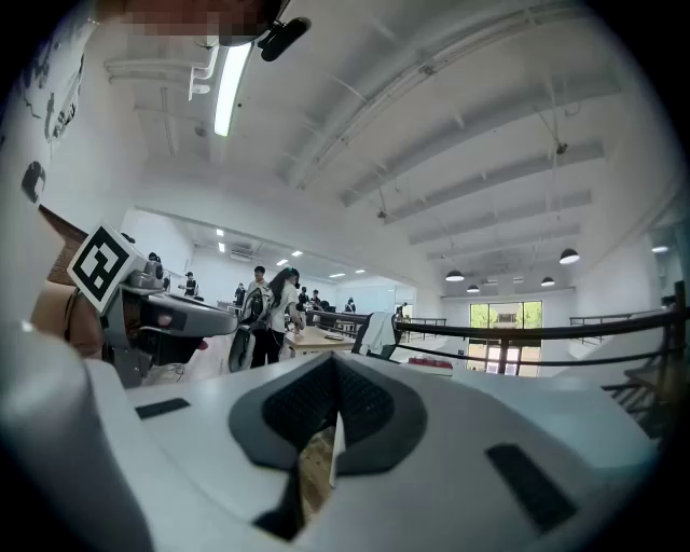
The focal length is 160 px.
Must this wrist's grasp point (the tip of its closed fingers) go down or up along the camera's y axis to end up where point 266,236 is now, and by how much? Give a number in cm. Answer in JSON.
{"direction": "up", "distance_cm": 73.5}

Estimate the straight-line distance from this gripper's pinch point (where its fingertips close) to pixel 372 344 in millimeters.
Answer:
1393

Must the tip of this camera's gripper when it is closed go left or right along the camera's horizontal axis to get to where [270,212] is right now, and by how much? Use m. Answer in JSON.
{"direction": "left", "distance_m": 1.284}

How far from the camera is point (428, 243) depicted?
5005 millimetres

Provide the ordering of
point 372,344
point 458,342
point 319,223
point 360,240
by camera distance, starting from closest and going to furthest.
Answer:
1. point 372,344
2. point 319,223
3. point 360,240
4. point 458,342

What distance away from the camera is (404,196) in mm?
3474

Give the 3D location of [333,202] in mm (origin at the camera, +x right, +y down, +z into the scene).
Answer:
(-119, -1714, 3682)

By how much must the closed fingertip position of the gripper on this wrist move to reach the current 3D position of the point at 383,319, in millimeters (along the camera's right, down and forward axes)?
(418, 366, 1339)

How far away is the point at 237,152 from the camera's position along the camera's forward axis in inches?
88.16

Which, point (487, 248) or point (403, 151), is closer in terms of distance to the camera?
point (403, 151)

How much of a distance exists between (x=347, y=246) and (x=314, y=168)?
1.873 m

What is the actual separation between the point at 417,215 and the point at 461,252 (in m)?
2.348

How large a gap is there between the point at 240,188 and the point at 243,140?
2.779 feet

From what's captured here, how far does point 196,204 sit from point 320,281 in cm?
459.3

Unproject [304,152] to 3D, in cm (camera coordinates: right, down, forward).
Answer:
(-55.6, -199.2, 227.7)

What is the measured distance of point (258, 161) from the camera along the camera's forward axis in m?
2.496

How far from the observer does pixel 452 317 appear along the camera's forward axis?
5500 millimetres

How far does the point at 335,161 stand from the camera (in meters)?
2.610

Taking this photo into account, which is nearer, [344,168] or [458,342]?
[344,168]

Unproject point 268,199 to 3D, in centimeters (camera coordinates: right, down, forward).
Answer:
(-133.5, -142.7, 283.6)

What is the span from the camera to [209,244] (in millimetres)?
5222

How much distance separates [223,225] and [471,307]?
784.0cm

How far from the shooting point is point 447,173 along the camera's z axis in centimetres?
257.0

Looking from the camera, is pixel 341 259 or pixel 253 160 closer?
pixel 253 160

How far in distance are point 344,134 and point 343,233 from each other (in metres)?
2.212

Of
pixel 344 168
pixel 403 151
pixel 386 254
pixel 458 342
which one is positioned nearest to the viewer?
pixel 403 151

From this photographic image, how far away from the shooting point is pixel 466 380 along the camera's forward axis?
0.651m
